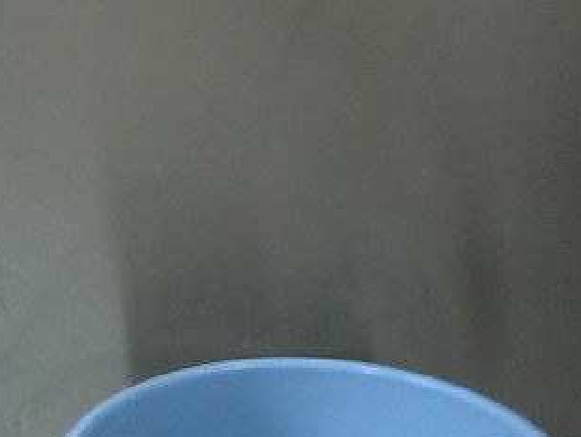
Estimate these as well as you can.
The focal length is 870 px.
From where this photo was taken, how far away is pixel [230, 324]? Approximately 171 millimetres.
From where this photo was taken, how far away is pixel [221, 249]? Approximately 169 millimetres.
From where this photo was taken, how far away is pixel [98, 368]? Approximately 170 millimetres.
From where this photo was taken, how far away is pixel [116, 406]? Approximately 156 millimetres.
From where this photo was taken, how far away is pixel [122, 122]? Approximately 164 millimetres.
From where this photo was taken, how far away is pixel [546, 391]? Approximately 179 millimetres.
